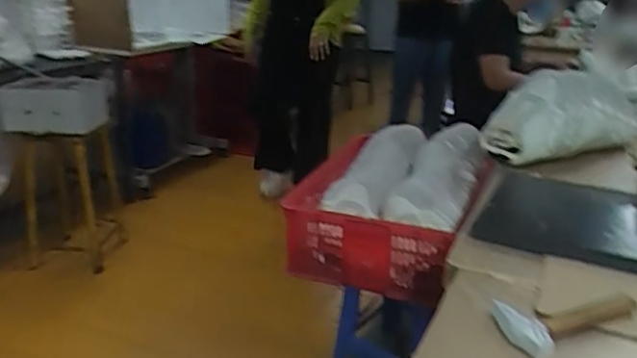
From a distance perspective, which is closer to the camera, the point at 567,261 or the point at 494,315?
the point at 494,315

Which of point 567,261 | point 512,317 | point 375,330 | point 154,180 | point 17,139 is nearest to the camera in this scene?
point 512,317

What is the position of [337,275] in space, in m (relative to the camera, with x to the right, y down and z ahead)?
(0.042, 0.218, 1.288)

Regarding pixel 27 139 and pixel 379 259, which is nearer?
pixel 379 259

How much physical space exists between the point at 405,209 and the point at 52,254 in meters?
1.43

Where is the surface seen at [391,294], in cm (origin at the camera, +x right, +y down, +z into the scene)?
(16.0, 25.3, 125.6)

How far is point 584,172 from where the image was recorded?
1.27 meters

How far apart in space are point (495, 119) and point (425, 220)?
0.29 meters

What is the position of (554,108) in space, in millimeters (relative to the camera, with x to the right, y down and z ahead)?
(507, -152, 1226)

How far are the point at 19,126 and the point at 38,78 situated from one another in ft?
0.62

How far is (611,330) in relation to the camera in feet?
2.25

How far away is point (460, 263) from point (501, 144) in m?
0.49

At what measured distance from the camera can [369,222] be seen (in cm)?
120.7

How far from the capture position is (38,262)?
2.11m

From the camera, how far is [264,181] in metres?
2.84

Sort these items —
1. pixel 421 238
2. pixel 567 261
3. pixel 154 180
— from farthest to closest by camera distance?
pixel 154 180
pixel 421 238
pixel 567 261

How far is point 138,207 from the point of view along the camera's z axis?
272.0 centimetres

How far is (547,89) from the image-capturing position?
123.4 centimetres

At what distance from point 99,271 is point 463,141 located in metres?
1.41

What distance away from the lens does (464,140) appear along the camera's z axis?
1.60 metres

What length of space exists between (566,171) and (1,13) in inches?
83.68

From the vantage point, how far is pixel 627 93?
148.4 cm

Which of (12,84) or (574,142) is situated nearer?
(574,142)
